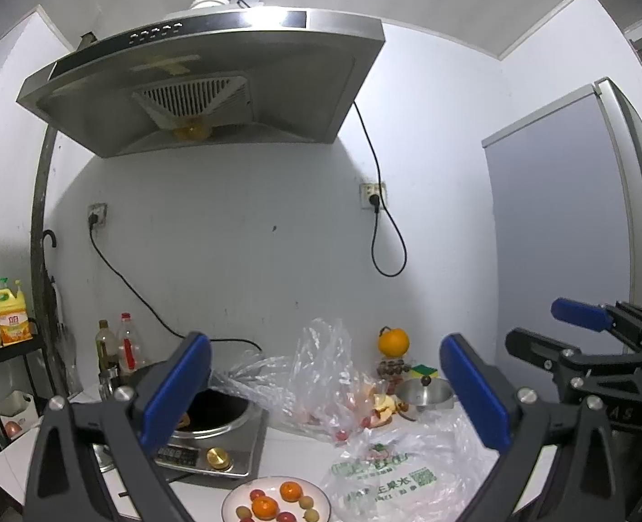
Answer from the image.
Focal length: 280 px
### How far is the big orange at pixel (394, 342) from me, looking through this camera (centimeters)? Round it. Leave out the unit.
79

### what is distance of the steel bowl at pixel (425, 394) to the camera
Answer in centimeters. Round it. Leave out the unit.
64

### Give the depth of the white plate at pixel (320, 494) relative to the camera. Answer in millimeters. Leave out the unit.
352

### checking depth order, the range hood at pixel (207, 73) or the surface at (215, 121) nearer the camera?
range hood at pixel (207, 73)

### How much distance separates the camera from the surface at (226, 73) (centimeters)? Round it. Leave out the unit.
54

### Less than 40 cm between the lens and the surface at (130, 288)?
No.

